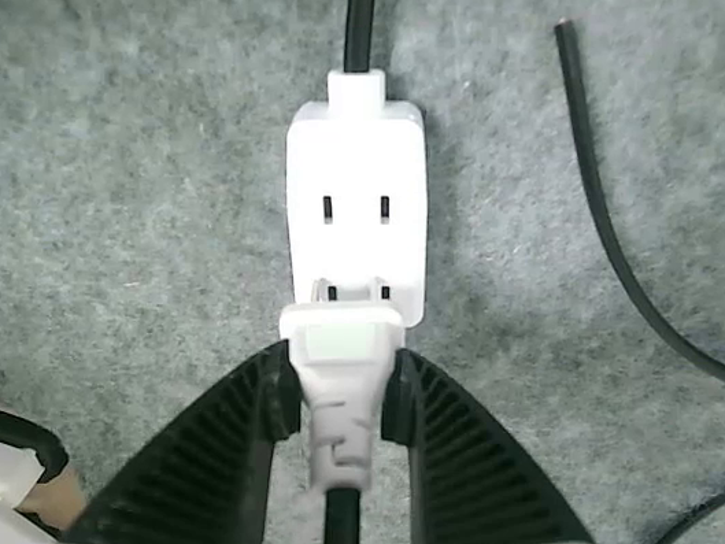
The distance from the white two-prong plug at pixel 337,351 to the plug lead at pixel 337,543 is 34 millimeters.
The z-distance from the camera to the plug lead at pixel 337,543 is 105 millimeters.
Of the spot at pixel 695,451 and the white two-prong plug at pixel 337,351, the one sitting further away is the spot at pixel 695,451.
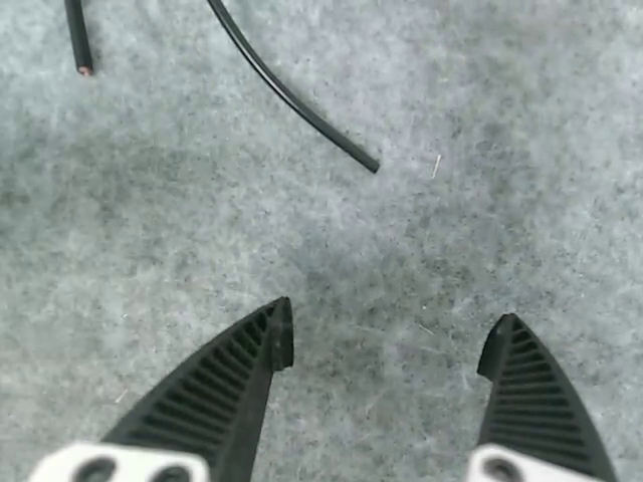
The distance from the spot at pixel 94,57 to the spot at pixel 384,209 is 96 millimeters.
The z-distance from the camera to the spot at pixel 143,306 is 132 millimeters.
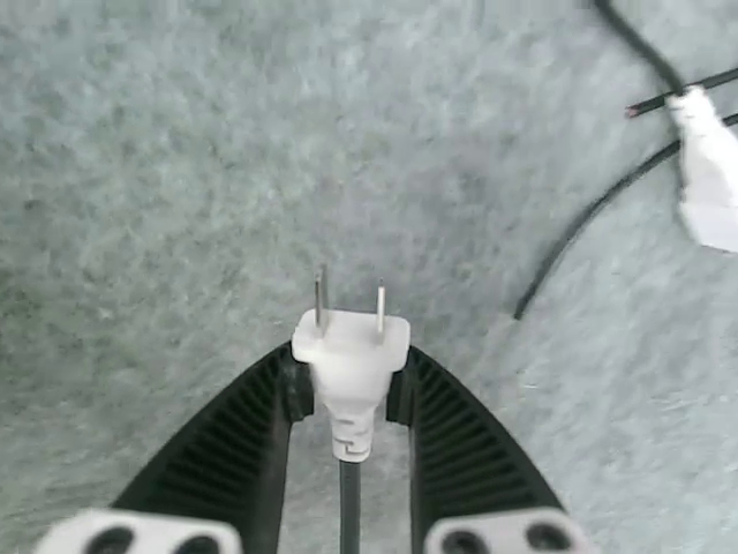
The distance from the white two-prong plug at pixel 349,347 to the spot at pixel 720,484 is 298 millimeters.
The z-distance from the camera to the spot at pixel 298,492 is 208 millimeters.
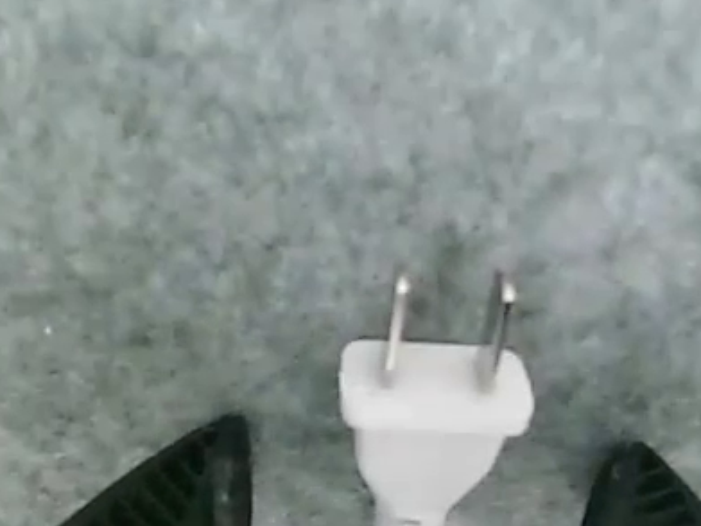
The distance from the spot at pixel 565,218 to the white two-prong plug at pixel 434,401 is 29 millimeters.
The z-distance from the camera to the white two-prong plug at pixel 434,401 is 102 millimeters.
